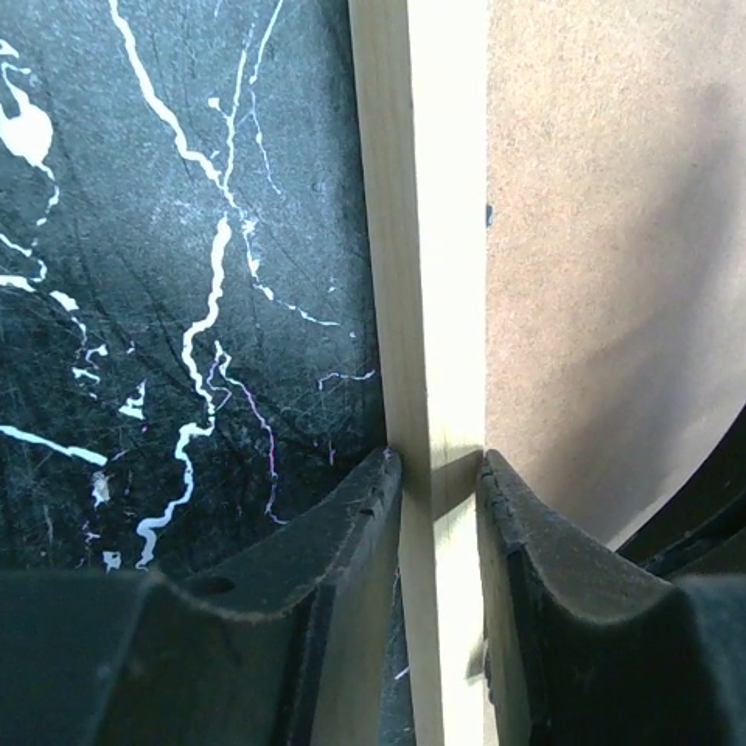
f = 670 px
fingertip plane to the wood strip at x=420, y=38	21 millimetres
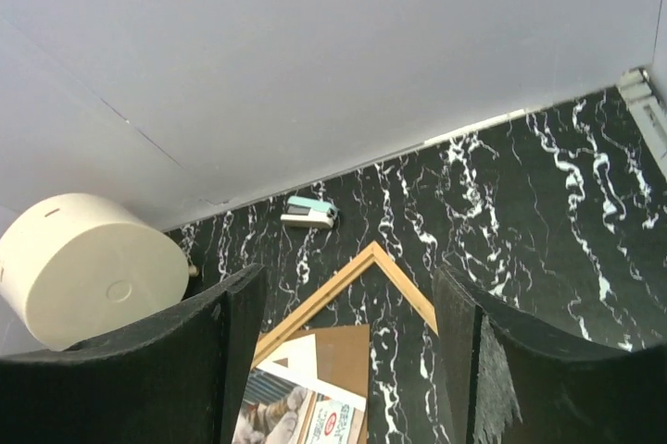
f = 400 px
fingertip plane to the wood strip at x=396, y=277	240 millimetres
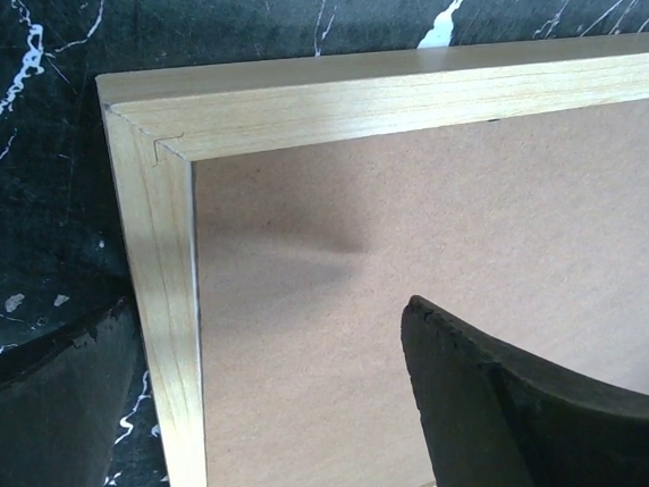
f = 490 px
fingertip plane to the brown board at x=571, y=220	51 millimetres
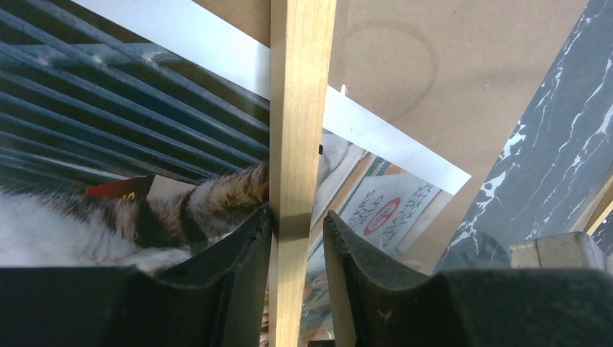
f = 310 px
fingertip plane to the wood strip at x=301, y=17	15 millimetres
